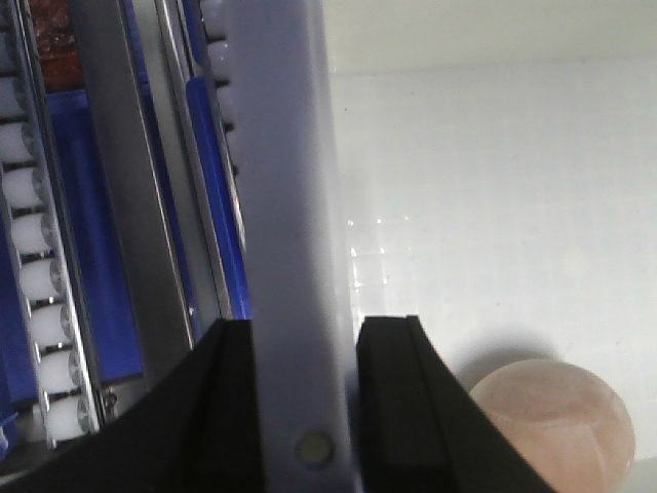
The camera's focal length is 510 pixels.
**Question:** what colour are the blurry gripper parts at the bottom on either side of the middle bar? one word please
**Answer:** black

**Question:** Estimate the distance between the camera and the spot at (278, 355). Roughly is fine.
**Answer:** 0.07 metres.

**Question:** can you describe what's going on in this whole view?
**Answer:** a blurry grey bar runs down the middle of the view, with dark gripper parts near the bottom. on the left there are metal rails and a row of small wheels over something blue. on the right there's a plain pale surface with a rounded object in the lower corner.

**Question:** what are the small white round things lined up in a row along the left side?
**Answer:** they look like small rollers or wheels set in a metal rail.

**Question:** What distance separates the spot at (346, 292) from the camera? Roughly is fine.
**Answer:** 0.08 metres.

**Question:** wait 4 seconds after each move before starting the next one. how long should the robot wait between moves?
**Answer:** 4 seconds

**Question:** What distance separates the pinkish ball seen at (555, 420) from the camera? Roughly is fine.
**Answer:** 0.21 metres.

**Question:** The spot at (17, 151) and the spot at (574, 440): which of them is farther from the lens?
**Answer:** The spot at (17, 151).

